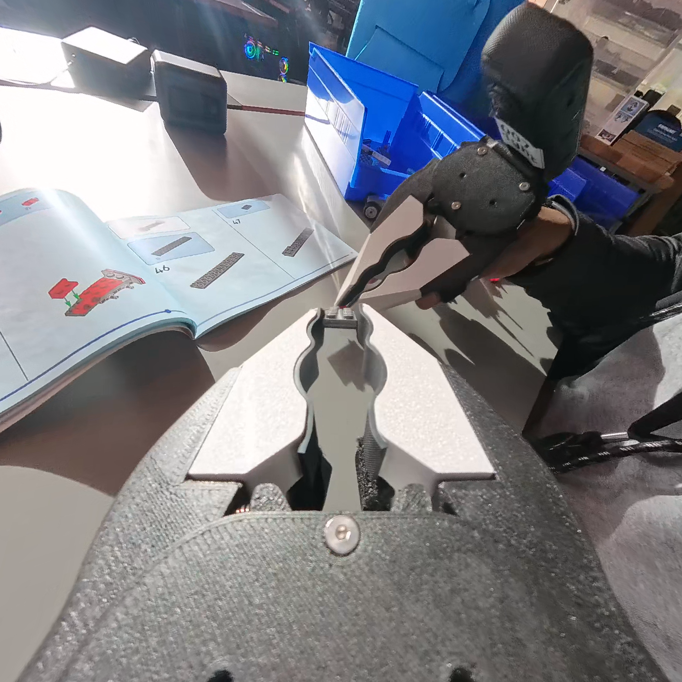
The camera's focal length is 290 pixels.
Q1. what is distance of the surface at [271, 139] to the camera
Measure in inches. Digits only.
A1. 17.0

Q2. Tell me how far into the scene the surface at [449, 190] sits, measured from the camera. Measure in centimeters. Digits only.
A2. 20.3

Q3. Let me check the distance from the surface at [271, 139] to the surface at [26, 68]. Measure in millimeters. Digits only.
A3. 277

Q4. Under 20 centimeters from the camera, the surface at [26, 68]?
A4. Nope.

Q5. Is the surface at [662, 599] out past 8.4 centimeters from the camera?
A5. Yep.

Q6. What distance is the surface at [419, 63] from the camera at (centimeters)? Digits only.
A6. 59.4

